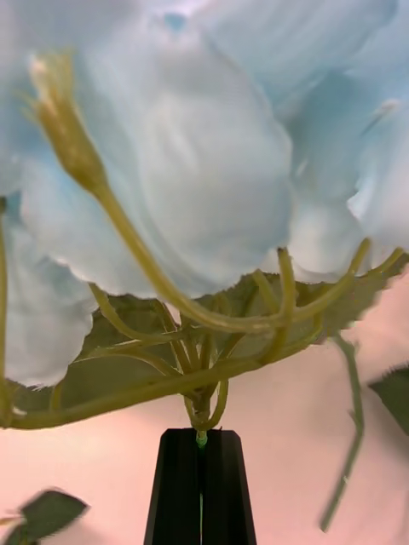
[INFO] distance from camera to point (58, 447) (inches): 11.2
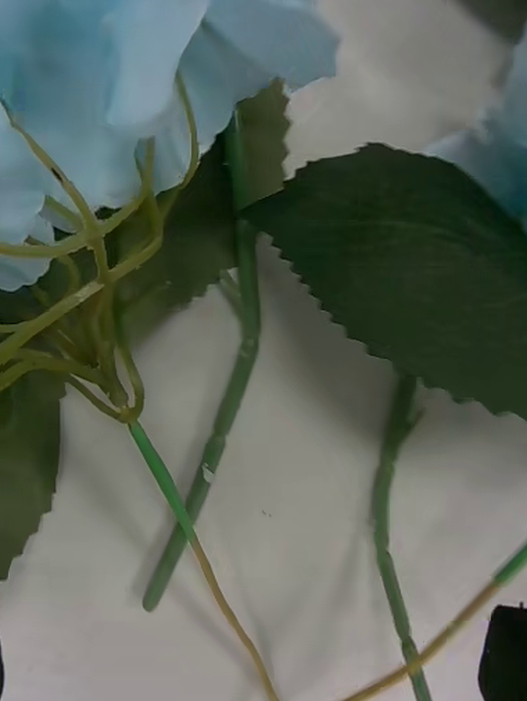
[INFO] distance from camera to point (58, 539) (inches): 6.5
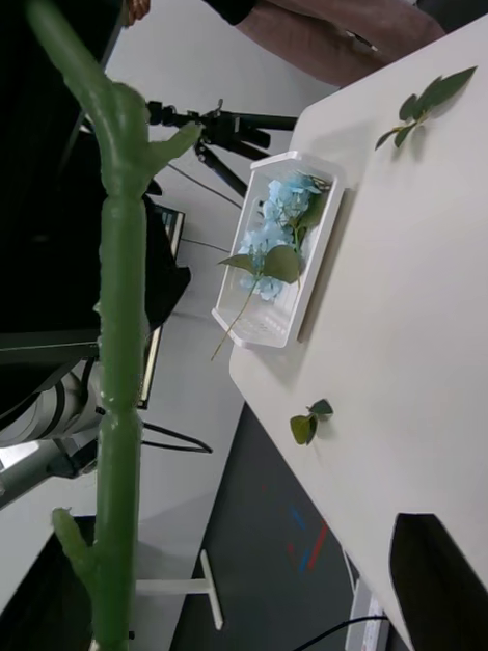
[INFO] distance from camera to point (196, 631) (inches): 115.9
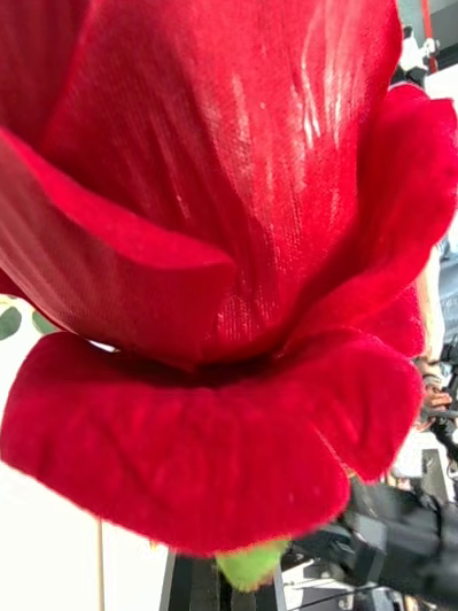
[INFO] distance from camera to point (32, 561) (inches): 18.2
